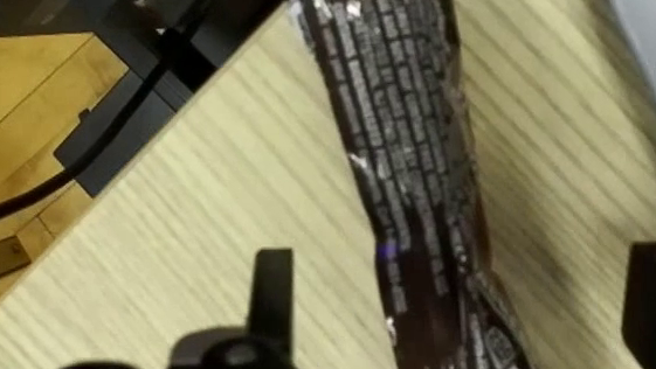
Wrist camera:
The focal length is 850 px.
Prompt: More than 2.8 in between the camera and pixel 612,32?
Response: yes

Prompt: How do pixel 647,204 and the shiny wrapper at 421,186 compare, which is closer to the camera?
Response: the shiny wrapper at 421,186

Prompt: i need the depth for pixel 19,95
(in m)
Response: 1.040 m

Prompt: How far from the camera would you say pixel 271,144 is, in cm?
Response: 19.6 cm

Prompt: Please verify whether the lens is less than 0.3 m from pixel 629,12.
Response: yes

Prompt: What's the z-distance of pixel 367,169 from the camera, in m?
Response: 0.157 m

